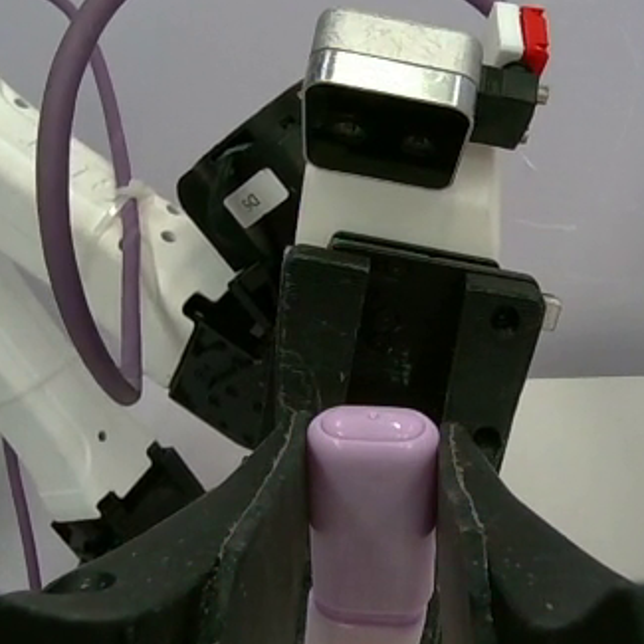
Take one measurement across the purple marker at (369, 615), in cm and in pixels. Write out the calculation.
Real size ~ 2.1 cm
Edges: (310, 612), (423, 618)
Size in the image = sqrt((423 - 310)**2 + (618 - 612)**2) = 113 px
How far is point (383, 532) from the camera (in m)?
0.131
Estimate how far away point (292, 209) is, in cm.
27.9
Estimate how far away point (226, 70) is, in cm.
64.7
